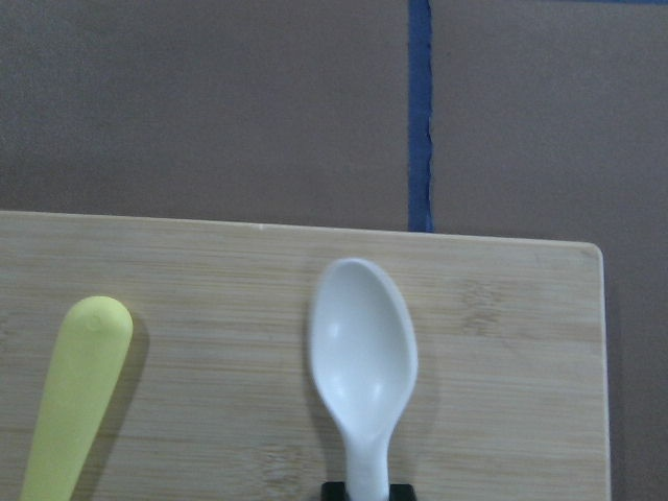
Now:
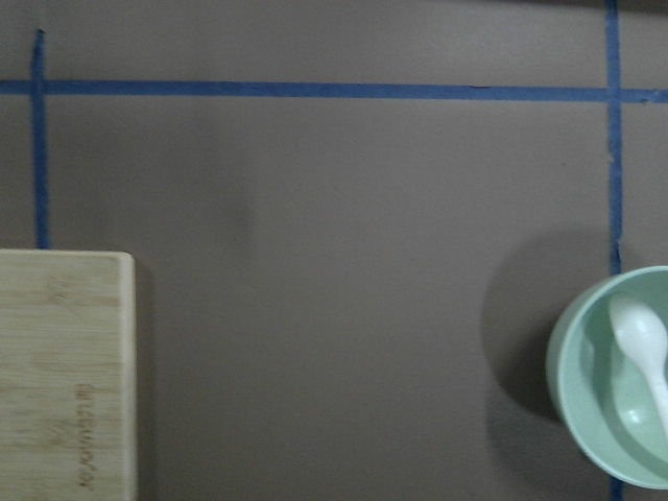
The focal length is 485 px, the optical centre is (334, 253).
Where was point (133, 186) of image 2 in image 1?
[579, 138]
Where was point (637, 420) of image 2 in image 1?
out of view
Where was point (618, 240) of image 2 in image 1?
out of view
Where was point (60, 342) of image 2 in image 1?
[491, 417]
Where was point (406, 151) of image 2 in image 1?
out of view
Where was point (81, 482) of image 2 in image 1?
out of view
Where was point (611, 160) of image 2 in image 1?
out of view
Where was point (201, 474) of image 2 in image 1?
out of view
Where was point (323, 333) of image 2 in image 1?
out of view
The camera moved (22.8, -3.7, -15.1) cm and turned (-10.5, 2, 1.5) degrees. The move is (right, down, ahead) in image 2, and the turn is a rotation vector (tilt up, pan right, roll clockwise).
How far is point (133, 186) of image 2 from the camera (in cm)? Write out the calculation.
In image 1: (579, 138)
Lens distortion: small
Without the rotation = (579, 138) rotated by (10.5, -2, -1.5) degrees = (569, 35)
Disparity in x = 569 - 133 = 436 px
Pixels from centre = 569 - 334 = 235 px
Depth = (focal length · move right - pixels from centre · move ahead) / disparity = (485 · 22.8 - 235 · (-15.1)) / 436 = (11058 - (-3548.5)) / 436 = 14606.5 / 436 = 33.5 cm
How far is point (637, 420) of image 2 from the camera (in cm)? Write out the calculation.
In image 1: out of view, so can't triangulate
Depth by eye ≈ 33.5 cm
